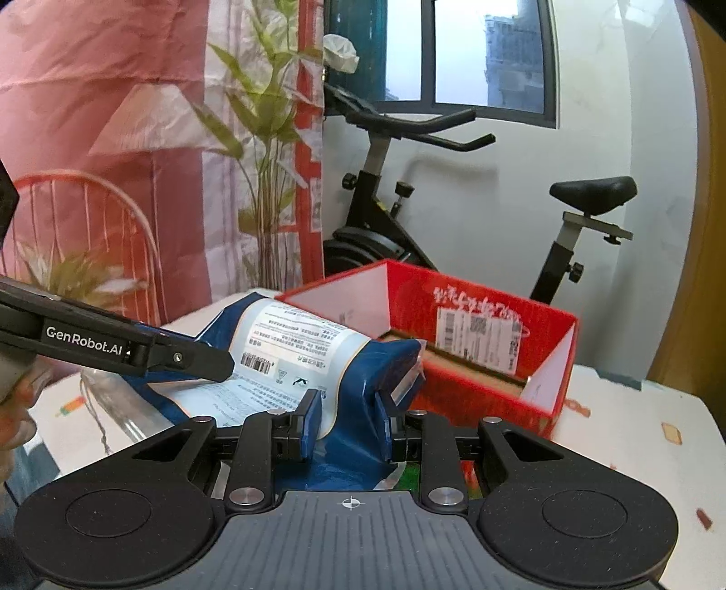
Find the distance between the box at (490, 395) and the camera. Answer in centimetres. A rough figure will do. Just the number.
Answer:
23
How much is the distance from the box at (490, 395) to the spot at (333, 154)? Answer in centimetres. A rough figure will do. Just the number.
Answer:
126
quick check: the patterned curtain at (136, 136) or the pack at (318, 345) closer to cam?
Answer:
pack
